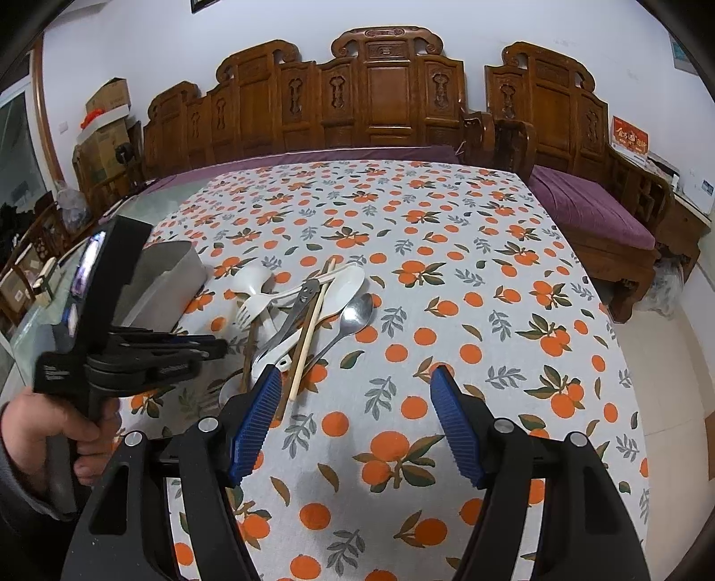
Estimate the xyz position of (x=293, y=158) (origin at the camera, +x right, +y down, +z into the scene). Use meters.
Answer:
(-0.281, -0.641, 1.097)

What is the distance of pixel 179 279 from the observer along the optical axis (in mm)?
283

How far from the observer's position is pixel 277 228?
0.412m

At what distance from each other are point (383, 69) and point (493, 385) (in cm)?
134.4

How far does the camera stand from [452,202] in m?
0.435

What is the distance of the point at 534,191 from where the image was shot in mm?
660

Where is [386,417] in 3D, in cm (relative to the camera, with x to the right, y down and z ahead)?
(2.3, 8.8, 19.6)

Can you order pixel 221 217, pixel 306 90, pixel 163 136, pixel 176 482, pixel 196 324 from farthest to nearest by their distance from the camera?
pixel 163 136 > pixel 306 90 > pixel 221 217 > pixel 196 324 > pixel 176 482

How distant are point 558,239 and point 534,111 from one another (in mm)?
1047

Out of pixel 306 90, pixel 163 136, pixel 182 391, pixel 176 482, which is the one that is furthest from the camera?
pixel 163 136

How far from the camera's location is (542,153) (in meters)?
0.937

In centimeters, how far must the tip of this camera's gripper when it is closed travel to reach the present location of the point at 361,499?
10.0

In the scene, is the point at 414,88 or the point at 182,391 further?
the point at 414,88

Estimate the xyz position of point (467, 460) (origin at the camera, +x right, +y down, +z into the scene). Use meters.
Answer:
(0.035, 0.050, 0.072)

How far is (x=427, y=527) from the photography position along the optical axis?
0.434 feet

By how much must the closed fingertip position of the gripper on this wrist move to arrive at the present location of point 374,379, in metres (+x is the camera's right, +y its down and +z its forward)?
(0.014, 0.027, 0.092)

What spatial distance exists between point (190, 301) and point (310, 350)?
7.30 inches

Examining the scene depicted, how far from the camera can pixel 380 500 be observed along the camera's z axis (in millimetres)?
150

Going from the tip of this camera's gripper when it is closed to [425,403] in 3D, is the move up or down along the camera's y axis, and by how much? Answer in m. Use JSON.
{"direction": "down", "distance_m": 0.043}

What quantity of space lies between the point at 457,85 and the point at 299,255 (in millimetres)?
1183

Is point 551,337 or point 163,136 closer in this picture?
point 551,337

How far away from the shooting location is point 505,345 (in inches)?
9.04

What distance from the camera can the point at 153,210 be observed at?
0.621m

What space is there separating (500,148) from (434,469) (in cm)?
98.1

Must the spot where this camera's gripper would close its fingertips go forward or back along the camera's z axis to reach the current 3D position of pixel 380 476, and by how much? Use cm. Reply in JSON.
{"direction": "forward", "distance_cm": 3.4}

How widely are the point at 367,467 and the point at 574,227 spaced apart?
2.772ft

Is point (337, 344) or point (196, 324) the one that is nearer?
point (337, 344)
